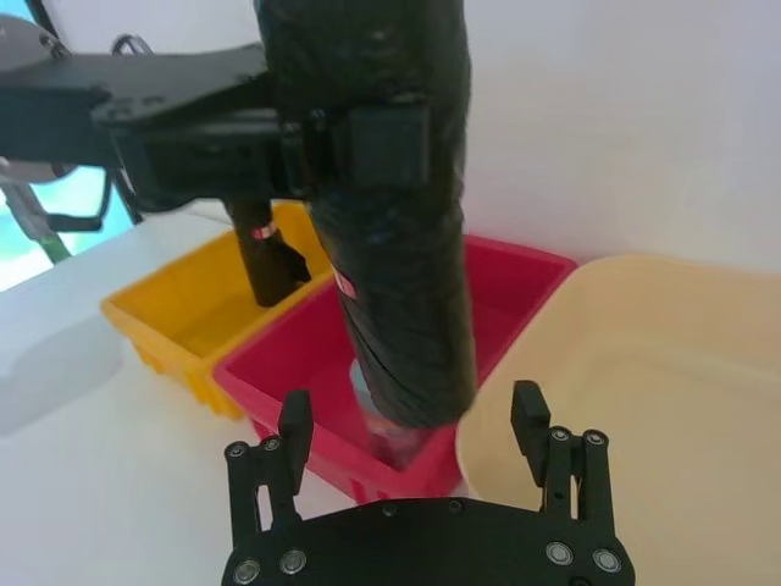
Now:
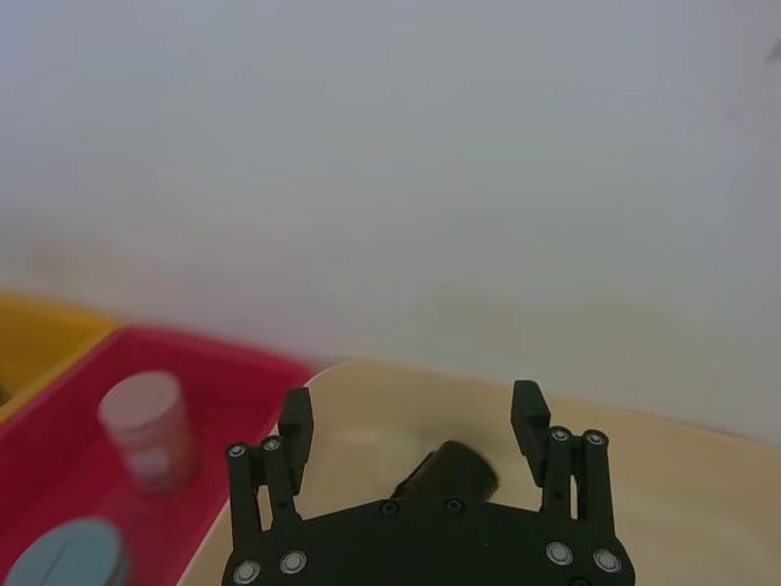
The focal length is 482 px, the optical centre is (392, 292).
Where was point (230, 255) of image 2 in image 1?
[507, 156]
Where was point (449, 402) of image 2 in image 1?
[733, 305]
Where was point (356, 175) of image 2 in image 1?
[658, 50]
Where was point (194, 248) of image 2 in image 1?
[474, 152]
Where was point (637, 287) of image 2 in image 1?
out of view
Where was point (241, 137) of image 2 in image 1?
[539, 30]
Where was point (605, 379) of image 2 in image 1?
out of view
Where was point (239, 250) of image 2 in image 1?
[518, 150]
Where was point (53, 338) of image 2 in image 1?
hidden
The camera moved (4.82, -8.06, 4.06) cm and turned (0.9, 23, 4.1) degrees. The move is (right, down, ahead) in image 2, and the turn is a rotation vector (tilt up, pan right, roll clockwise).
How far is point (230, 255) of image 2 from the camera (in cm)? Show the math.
In image 1: (507, 156)
Lens distortion: small
With the camera's turn undone = (507, 156) rotated by (-0.9, -23, -4.1) degrees = (301, 165)
Disparity in y = 165 − 255 = -90 px
Pixels from centre = 165 − 292 = -127 px
Depth = (focal length × move down − pixels from centre × move ahead) / disparity = (482 × (-8.06) − (-127) × 4.06) / (-90) = (-3884.92 − (-515.62)) / (-90) = -3369.3 / (-90) = 37.4 cm
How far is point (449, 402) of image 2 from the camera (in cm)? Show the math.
In image 1: (733, 305)
Lens distortion: small
With the camera's turn undone = (733, 305) rotated by (-0.9, -23, -4.1) degrees = (497, 296)
Disparity in y = 296 − 402 = -106 px
Pixels from centre = 296 − 292 = 4 px
Depth = (focal length × move down − pixels from centre × move ahead) / disparity = (482 × (-8.06) − 4 × 4.06) / (-106) = (-3884.92 − 16.24) / (-106) = -3901.16 / (-106) = 36.8 cm
